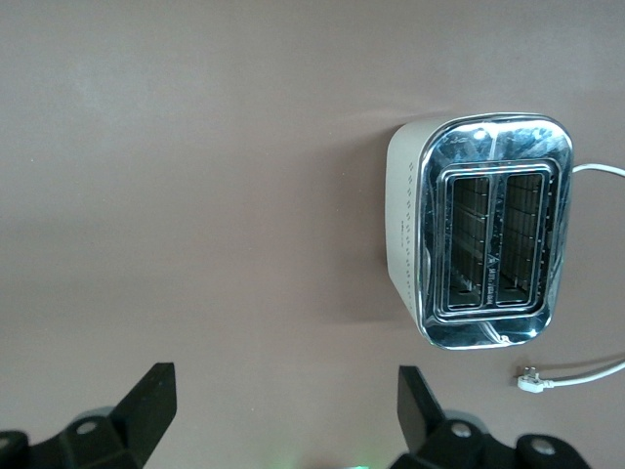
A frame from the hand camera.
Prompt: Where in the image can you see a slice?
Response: not visible

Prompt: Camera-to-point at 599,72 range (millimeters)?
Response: 506 millimeters

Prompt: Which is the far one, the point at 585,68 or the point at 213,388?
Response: the point at 213,388

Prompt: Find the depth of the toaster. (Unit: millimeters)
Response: 381 millimeters

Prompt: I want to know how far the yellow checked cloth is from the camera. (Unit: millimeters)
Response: not found

